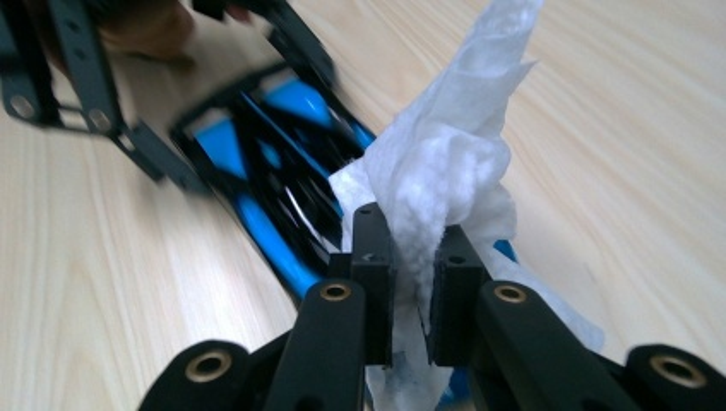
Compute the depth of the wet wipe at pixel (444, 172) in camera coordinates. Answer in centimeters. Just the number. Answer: 8.3
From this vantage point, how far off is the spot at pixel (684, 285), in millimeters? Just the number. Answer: 131
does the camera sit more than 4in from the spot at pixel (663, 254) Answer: Yes.
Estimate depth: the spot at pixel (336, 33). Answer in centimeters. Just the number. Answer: 23.1
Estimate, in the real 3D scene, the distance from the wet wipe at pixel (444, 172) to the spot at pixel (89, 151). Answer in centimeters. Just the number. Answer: 19.4
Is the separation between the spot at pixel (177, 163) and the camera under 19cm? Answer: Yes.
